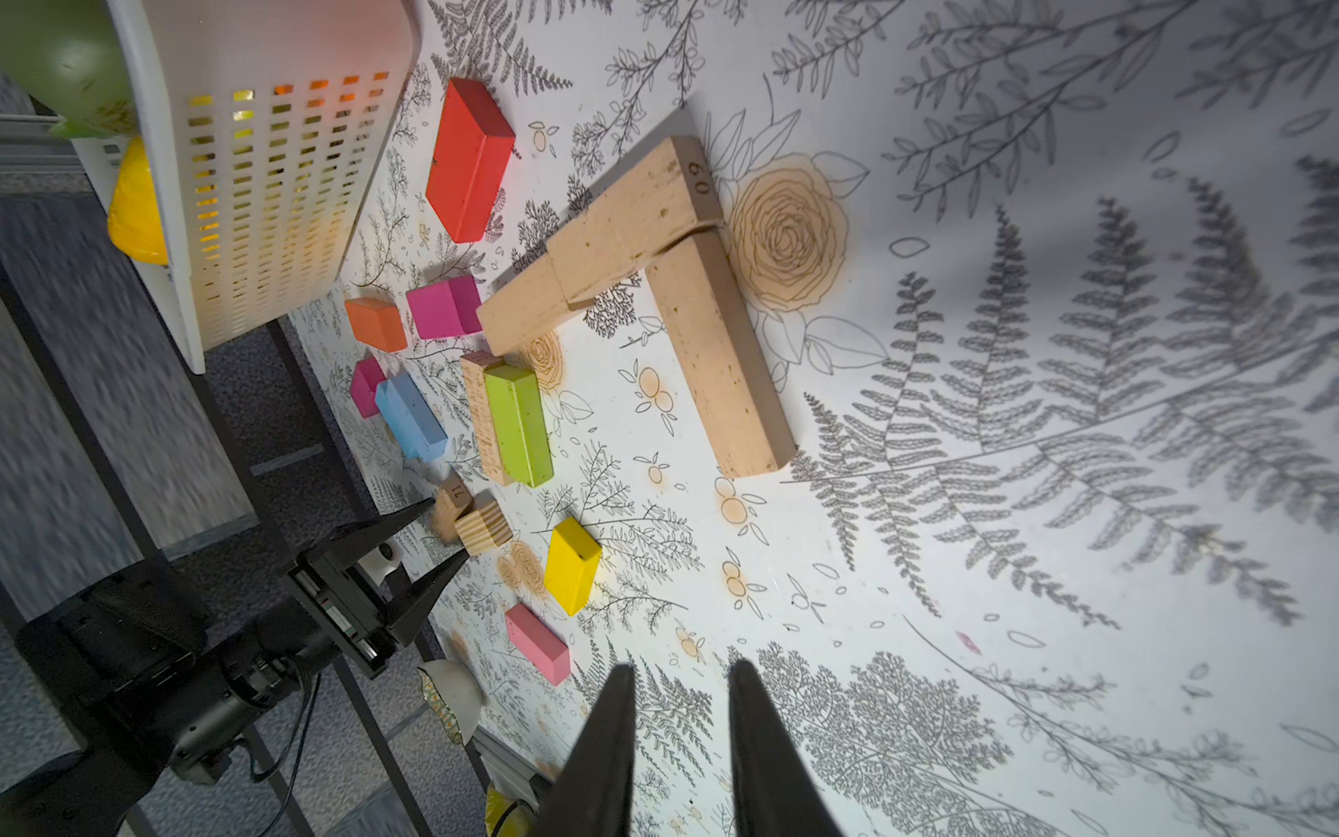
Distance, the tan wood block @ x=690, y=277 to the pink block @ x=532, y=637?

The tan wood block @ x=690, y=277 and the pink block @ x=532, y=637 sit about 30cm from each other.

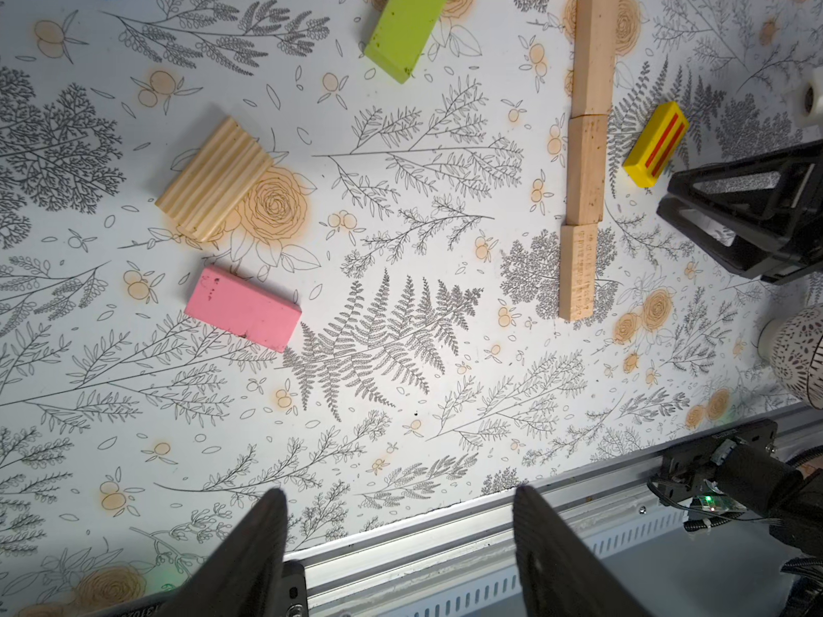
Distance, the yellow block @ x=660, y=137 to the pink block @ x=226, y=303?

The yellow block @ x=660, y=137 and the pink block @ x=226, y=303 sit about 35cm from each other.

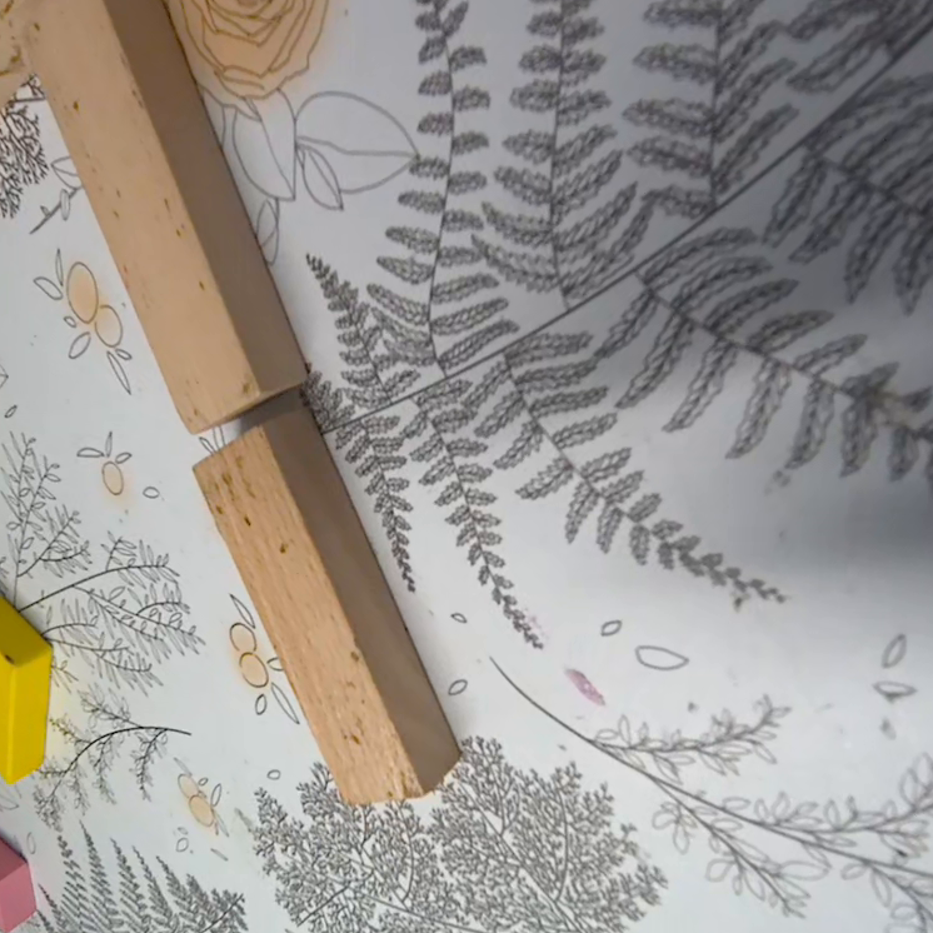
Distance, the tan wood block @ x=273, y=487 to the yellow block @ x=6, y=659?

The tan wood block @ x=273, y=487 and the yellow block @ x=6, y=659 sit about 14cm from each other.

